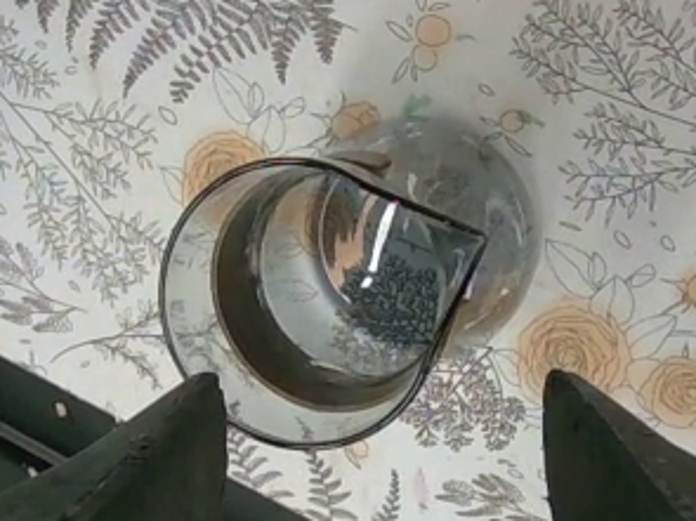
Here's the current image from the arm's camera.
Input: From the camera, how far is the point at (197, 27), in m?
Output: Roughly 0.36 m.
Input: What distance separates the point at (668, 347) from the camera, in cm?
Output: Roughly 32 cm.
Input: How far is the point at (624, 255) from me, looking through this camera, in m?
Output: Roughly 0.32 m.
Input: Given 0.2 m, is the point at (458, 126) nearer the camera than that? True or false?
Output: False.
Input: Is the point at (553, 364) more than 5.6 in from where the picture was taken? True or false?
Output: True.
